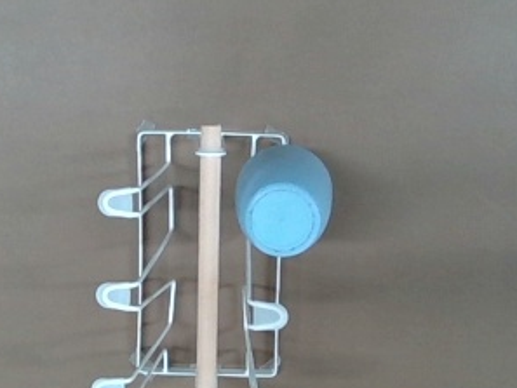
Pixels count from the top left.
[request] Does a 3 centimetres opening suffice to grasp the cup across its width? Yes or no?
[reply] no
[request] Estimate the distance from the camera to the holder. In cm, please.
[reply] 45.6 centimetres
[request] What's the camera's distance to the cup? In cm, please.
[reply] 45.5 centimetres
